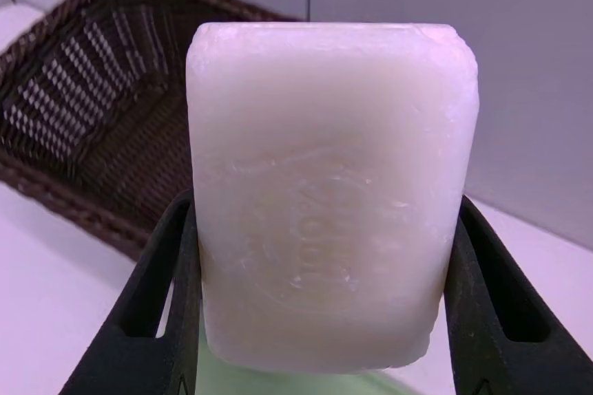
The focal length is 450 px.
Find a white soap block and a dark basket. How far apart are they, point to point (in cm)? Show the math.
White soap block: pixel (333, 105), depth ≈ 9.0 cm
Dark basket: pixel (67, 124), depth ≈ 36.9 cm
Offset in the image plane ≈ 19.3 cm
Depth offset = 36.9 − 9.0 = 27.9 cm
Straight-line distance = √(offset in the image plane² + depth offset²) = √(19.3² + 27.9²) = 33.9 cm
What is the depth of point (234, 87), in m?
0.091
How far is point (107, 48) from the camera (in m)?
0.378
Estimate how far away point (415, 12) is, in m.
0.263
